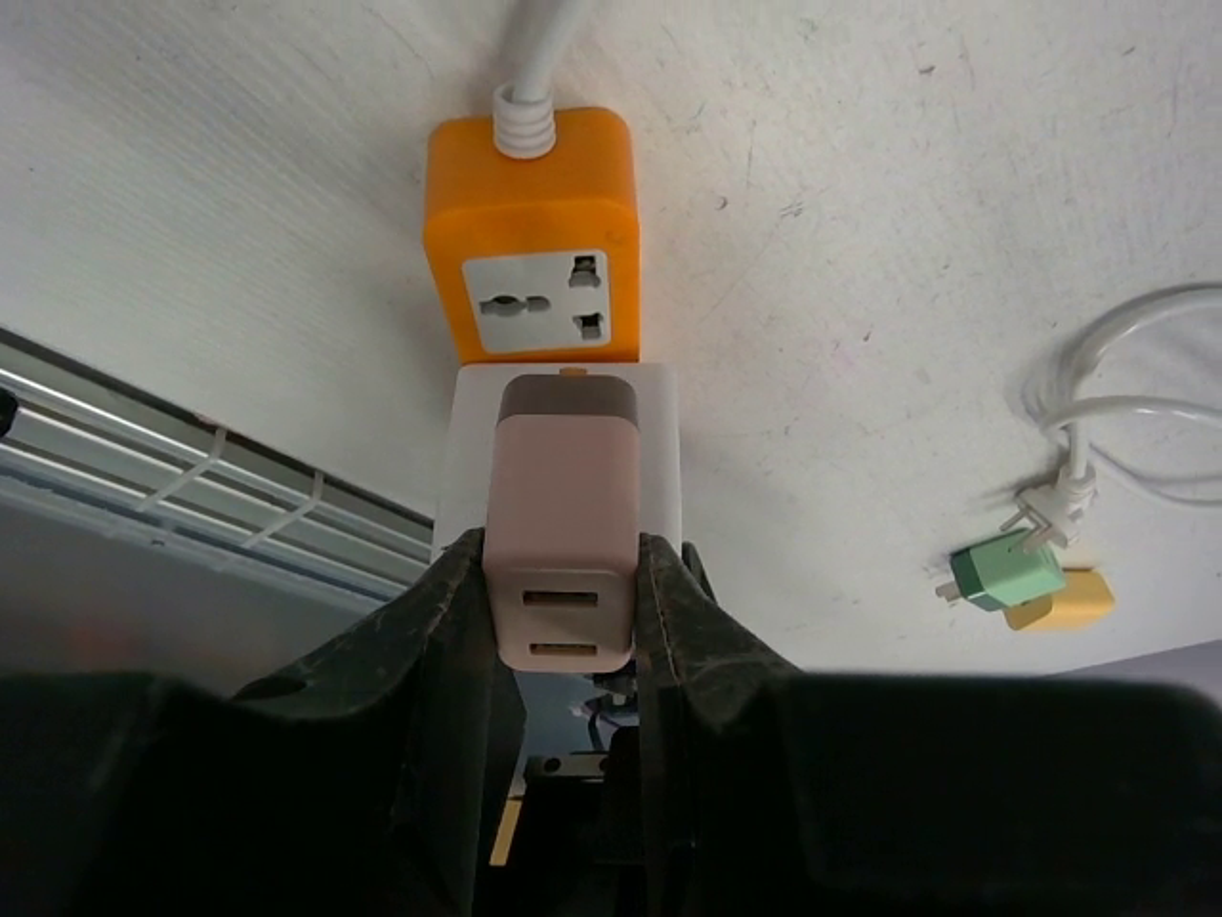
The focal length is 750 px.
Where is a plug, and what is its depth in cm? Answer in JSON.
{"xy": [999, 574], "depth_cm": 39.4}
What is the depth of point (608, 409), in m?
0.137
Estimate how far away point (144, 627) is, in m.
0.444
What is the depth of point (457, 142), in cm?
16.8
